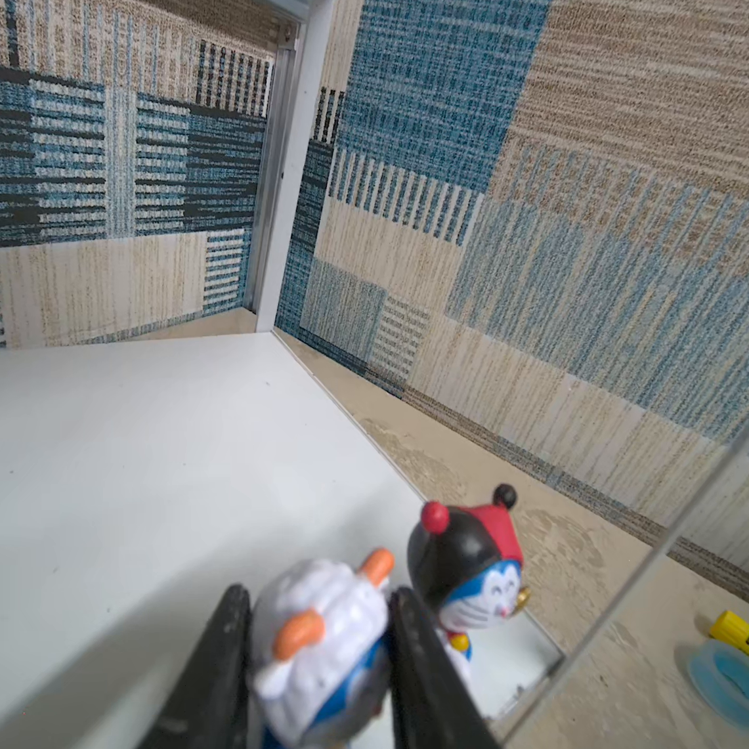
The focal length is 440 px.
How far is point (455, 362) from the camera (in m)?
0.583
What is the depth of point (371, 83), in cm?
54.4
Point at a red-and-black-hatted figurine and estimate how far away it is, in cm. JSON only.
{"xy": [466, 565], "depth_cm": 10.3}
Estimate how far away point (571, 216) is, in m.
0.462
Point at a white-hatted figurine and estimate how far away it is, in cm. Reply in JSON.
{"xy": [318, 634], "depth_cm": 7.6}
